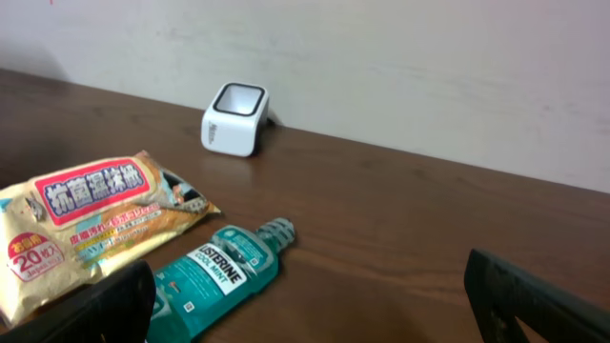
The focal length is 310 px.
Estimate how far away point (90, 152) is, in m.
0.45
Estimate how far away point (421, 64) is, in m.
0.52
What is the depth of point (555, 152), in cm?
53.9
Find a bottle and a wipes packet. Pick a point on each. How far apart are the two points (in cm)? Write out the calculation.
Bottle: pixel (227, 270), depth ≈ 25.3 cm
Wipes packet: pixel (96, 212), depth ≈ 27.0 cm
Offset across the image ≈ 12.7 cm
Depth offset = 27.0 - 25.3 = 1.7 cm
Total distance = √(offset across the image² + depth offset²) = √(12.7² + 1.7²) = 12.8 cm
